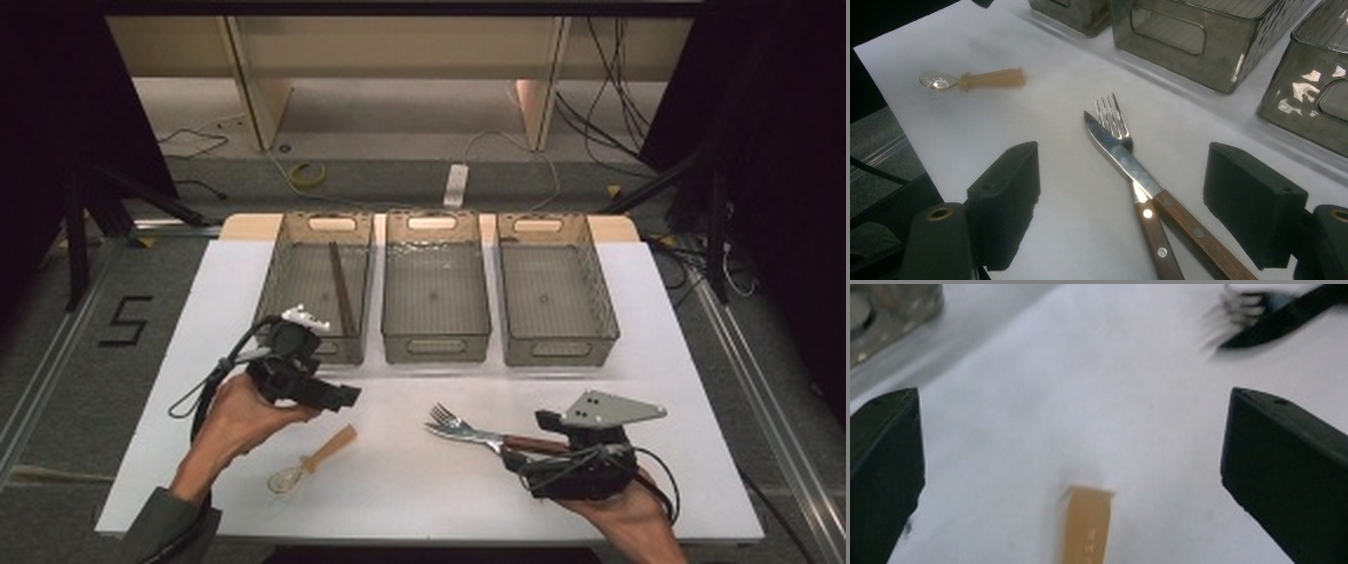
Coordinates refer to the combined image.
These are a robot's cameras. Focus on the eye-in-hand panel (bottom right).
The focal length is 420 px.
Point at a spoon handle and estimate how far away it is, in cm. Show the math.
Pixel: (1086, 547)
Edge pixels: (1062, 548), (1105, 553)
Span in the image = √((1105 − 1062)² + (553 − 548)²) = 43 px
True span ≈ 1.8 cm
Depth = focal length × true span ÷ span in the image = 420 × 1.8 ÷ 43 = 17.6 cm
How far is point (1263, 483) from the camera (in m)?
0.084
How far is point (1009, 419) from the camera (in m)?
0.193
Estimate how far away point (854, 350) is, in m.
0.171
